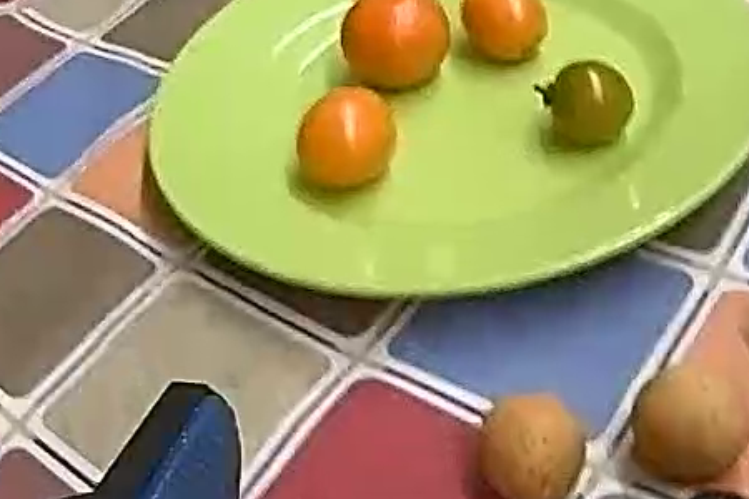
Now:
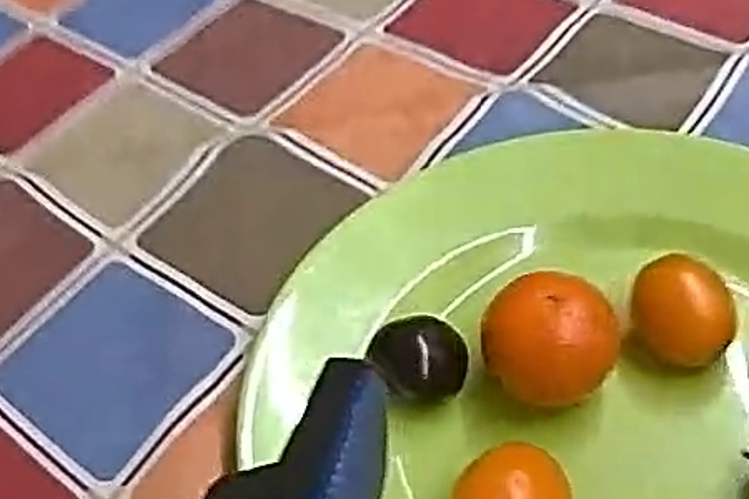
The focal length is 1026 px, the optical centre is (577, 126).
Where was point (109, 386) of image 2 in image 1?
[66, 122]
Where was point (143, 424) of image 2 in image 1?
[89, 141]
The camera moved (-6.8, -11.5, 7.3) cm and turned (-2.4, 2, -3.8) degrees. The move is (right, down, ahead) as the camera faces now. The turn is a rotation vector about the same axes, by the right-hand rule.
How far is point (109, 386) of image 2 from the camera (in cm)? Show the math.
Match in image 1: (66, 122)
Lens distortion: too large to triangulate
Depth ≈ 29.8 cm
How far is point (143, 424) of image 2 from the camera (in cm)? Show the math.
Match in image 1: (89, 141)
Lens distortion: too large to triangulate
Depth ≈ 28.8 cm
